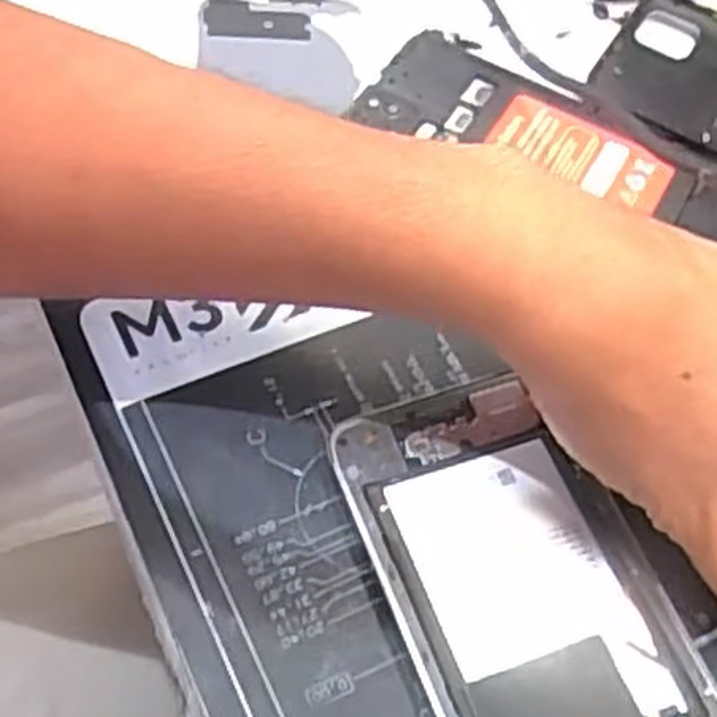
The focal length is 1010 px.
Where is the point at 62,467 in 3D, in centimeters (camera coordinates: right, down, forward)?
(-34.2, 12.5, 115.9)

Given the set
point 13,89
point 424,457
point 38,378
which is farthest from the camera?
point 38,378

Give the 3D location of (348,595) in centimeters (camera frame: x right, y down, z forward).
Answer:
(-0.3, 6.9, 29.3)

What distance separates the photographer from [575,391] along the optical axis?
262 millimetres

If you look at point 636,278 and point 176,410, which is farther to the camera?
point 176,410

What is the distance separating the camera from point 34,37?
263mm

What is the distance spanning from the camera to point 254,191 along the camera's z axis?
0.829 feet

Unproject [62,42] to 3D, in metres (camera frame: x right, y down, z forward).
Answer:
(-0.079, -0.085, 0.266)

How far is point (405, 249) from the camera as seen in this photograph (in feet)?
0.831

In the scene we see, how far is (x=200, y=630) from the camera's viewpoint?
0.284 metres

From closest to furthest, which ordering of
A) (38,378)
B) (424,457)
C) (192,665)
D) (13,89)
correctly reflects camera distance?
(13,89)
(192,665)
(424,457)
(38,378)

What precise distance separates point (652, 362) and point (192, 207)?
0.123m

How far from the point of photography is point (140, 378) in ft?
1.057

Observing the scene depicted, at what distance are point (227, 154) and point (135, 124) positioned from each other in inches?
0.96

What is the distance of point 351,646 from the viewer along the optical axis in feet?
0.936

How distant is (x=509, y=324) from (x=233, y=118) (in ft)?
0.292

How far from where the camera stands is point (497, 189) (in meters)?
0.263

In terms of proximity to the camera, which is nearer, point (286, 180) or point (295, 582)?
point (286, 180)

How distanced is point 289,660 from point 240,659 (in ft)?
0.045

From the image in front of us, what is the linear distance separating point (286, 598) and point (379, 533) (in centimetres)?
3.3

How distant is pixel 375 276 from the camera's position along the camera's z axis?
0.859 ft

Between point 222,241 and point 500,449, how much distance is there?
112 millimetres

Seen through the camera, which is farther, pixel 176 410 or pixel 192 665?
pixel 176 410
